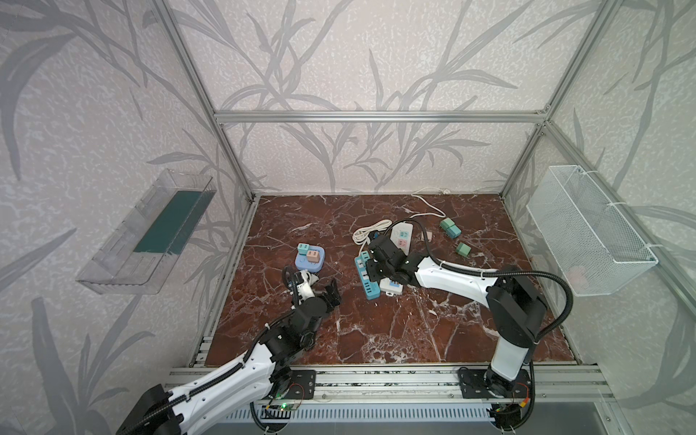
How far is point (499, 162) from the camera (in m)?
1.168
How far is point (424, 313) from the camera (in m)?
0.894
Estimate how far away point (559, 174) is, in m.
0.939
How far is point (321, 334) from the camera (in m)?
0.851
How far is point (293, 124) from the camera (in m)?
1.019
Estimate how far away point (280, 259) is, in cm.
103.3
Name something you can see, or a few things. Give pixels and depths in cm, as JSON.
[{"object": "teal cube plug", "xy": [303, 248], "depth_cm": 97.2}, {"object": "pink cube plug", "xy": [313, 256], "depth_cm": 95.1}, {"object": "green cube plug", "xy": [463, 249], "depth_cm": 103.4}, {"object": "aluminium cage frame", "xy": [218, 117], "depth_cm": 96.4}, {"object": "green double cube plug", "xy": [451, 228], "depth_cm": 109.0}]
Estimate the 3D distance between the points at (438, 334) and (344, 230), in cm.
52.7
